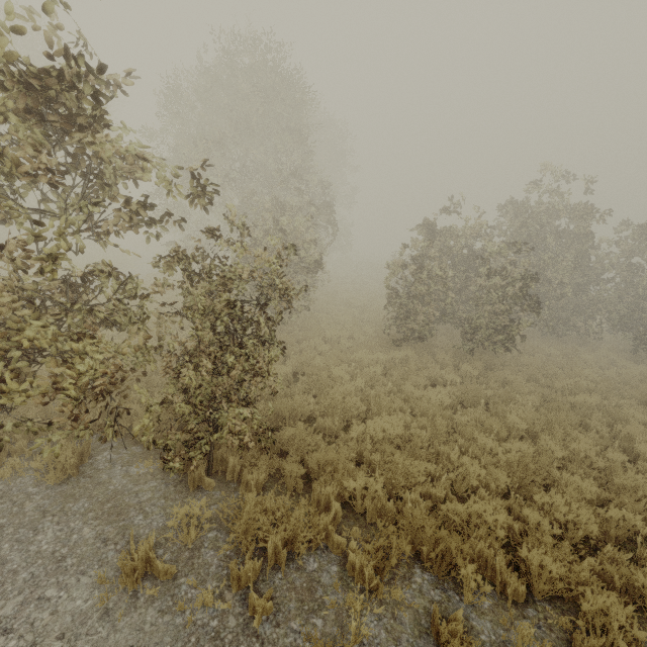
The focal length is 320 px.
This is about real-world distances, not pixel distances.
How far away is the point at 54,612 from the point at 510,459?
22.1 ft

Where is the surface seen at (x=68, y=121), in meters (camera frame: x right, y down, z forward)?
(-2.60, -2.05, 3.29)

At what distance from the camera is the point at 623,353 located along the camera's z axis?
47.5ft

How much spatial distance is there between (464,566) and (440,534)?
39cm

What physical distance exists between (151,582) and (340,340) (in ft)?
30.9

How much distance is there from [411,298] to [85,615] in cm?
1107

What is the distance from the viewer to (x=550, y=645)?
3.43 meters

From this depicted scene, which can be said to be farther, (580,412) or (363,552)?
(580,412)

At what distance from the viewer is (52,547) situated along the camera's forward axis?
3.76 metres

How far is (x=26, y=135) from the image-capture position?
2.80m

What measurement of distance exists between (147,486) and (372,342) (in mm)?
8801

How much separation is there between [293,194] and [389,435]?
16190mm

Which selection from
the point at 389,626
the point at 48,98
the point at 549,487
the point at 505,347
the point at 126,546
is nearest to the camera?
the point at 48,98

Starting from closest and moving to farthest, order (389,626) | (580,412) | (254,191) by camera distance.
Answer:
(389,626)
(580,412)
(254,191)

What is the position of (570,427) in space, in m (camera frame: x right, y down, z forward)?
(5.69, 2.39, 7.45)

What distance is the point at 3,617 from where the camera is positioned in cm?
309

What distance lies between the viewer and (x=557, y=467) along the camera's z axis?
22.1 ft

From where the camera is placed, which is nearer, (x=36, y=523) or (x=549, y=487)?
(x=36, y=523)

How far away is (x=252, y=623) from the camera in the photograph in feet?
10.8

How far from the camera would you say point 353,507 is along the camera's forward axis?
16.4 ft

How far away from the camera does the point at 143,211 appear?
13.5ft

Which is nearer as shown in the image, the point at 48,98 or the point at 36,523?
the point at 48,98

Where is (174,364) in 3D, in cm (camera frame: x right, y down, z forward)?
(-411, 113, 891)
